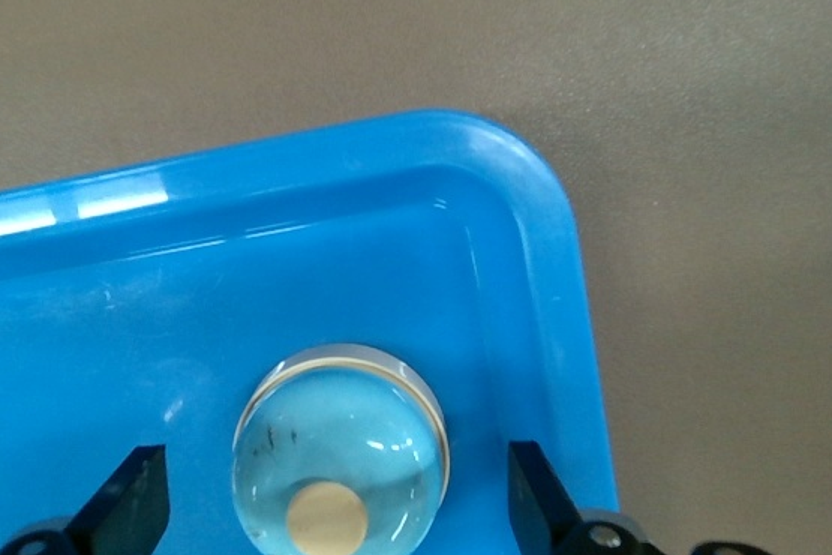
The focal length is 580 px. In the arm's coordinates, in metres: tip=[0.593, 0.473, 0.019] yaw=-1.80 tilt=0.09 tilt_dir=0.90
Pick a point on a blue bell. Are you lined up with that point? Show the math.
Blue bell: at (341, 462)
Spot straight below the gripper: (336, 453)
Gap right in the image ≈ 0.003 m
Gap up in the image ≈ 0.004 m
Image right, in the arm's axes = (cos(yaw), sin(yaw)) = (cos(-1.80), sin(-1.80)) = (-0.227, -0.974)
Image up, in the arm's axes = (-sin(yaw), cos(yaw)) = (0.974, -0.227)
Move = gap right · image right + gap up · image up = 0.003 · (-0.227, -0.974) + 0.004 · (0.974, -0.227) = (0.003, -0.004) m
Goal = tip + move = (0.593, 0.473) + (0.003, -0.004) = (0.596, 0.469) m
Length of the move = √(0.003² + (-0.004)²) = 0.005 m
Lined up (within 0.02 m)? 0.005 < 0.02, so yes
